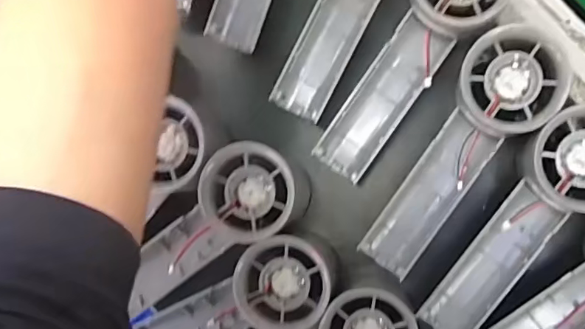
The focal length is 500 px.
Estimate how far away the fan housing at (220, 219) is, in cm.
31.5
